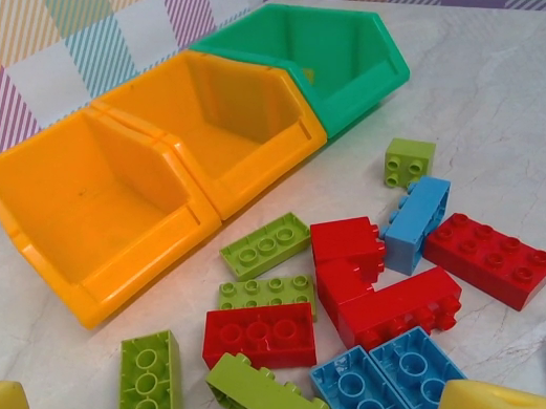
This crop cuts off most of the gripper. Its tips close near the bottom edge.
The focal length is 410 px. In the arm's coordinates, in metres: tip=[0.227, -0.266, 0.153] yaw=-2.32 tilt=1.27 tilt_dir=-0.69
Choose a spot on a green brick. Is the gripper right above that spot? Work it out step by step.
Green brick: pixel (269, 402)
Going straight down, the gripper lands: below the image
Gap right in the image ≈ -0.003 m
Gap up in the image ≈ 0.050 m
Image right, in the arm's axes = (cos(yaw), sin(yaw)) = (cos(-2.32), sin(-2.32)) = (-0.681, -0.732)
Image up, in the arm's axes = (-sin(yaw), cos(yaw)) = (0.732, -0.681)
Move = gap right × image right + gap up × image up = -0.003 × (-0.681, -0.732) + 0.050 × (0.732, -0.681) = (0.039, -0.032) m
New position = tip + move = (0.227, -0.266) + (0.039, -0.032) = (0.266, -0.298) m
Distance to move = √(0.039² + (-0.032)²) = 0.050 m
Lined up (within 0.02 m)? 0.050 ≥ 0.02, so no
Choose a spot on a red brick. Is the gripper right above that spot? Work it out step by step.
Red brick: pixel (260, 335)
Going straight down, the gripper lands: below the image
Gap right in the image ≈ -0.008 m
Gap up in the image ≈ 0.099 m
Image right, in the arm's axes = (cos(yaw), sin(yaw)) = (cos(-2.32), sin(-2.32)) = (-0.681, -0.732)
Image up, in the arm's axes = (-sin(yaw), cos(yaw)) = (0.732, -0.681)
Move = gap right × image right + gap up × image up = -0.008 × (-0.681, -0.732) + 0.099 × (0.732, -0.681) = (0.078, -0.062) m
New position = tip + move = (0.227, -0.266) + (0.078, -0.062) = (0.305, -0.328) m
Distance to move = √(0.078² + (-0.062)²) = 0.100 m
Lined up (within 0.02 m)? 0.100 ≥ 0.02, so no
